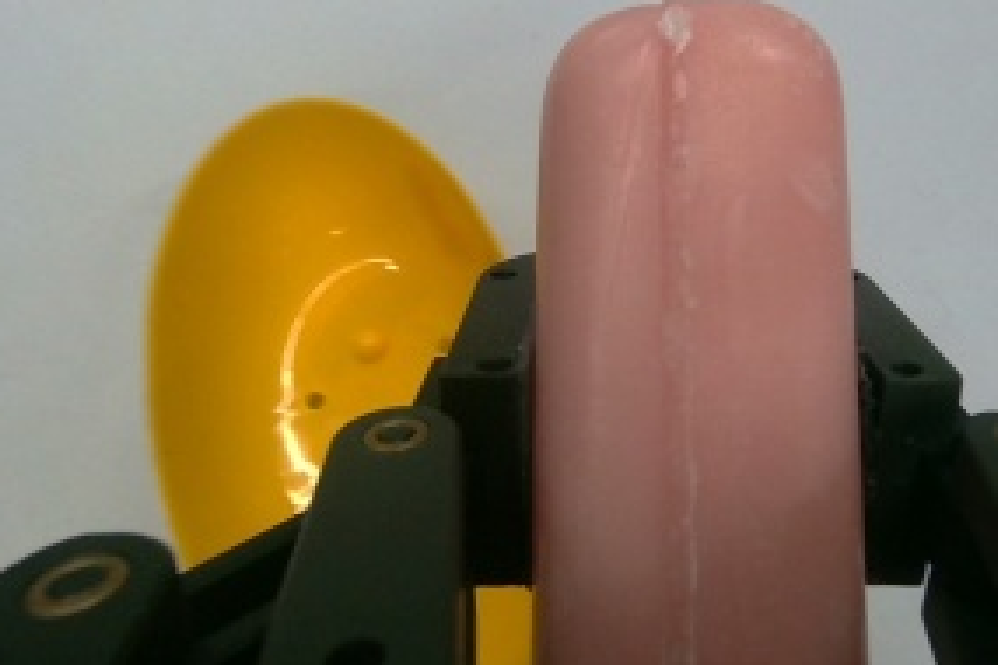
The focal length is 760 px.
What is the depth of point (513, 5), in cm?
23.1
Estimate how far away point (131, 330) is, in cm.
20.0
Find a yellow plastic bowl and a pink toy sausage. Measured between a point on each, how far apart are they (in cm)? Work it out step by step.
Yellow plastic bowl: pixel (313, 316), depth ≈ 17.0 cm
Pink toy sausage: pixel (691, 267), depth ≈ 7.5 cm
Offset in the image plane ≈ 7.6 cm
Depth offset = 17.0 − 7.5 = 9.5 cm
Straight-line distance = √(offset in the image plane² + depth offset²) = √(7.6² + 9.5²) = 12.2 cm
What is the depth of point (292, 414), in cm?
16.8
